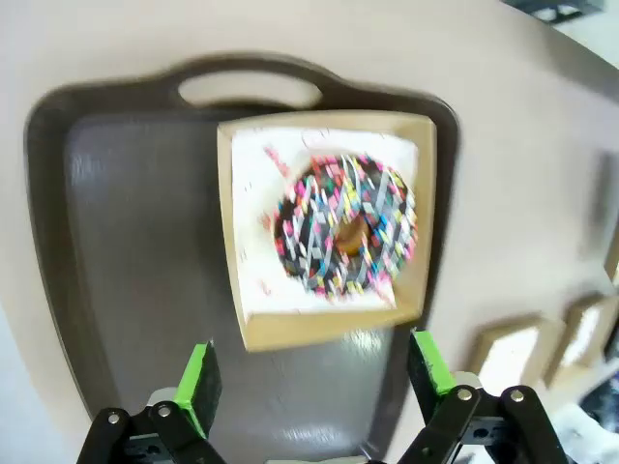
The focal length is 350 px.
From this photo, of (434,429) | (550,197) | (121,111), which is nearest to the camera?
(434,429)

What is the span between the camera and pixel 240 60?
0.546 ft

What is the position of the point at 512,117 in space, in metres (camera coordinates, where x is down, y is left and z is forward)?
(-0.104, -0.177, 0.257)

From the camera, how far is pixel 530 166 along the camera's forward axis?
0.914 feet

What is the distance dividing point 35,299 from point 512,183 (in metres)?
0.416

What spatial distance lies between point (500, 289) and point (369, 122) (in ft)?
0.764

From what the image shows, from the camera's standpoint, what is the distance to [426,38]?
0.219m

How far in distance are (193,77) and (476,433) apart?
20.6cm

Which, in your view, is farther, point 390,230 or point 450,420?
point 390,230

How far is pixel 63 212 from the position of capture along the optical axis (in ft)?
0.636

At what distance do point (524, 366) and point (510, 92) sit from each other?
1.137ft

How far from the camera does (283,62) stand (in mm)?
171

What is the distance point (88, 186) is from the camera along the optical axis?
197 mm

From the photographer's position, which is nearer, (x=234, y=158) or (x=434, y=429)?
(x=434, y=429)

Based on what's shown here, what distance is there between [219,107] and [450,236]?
207 mm

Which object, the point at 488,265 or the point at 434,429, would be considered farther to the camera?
the point at 488,265

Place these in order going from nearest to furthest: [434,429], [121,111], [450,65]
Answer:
[434,429], [121,111], [450,65]

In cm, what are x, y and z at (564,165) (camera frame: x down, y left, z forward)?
(-7.4, -26.5, 29.0)

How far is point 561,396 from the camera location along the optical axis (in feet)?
1.539

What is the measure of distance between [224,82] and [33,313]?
23.2 centimetres

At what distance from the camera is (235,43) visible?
196 mm

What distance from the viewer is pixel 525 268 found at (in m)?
0.319

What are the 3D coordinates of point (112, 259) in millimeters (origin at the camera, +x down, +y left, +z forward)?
(16, 135, 216)
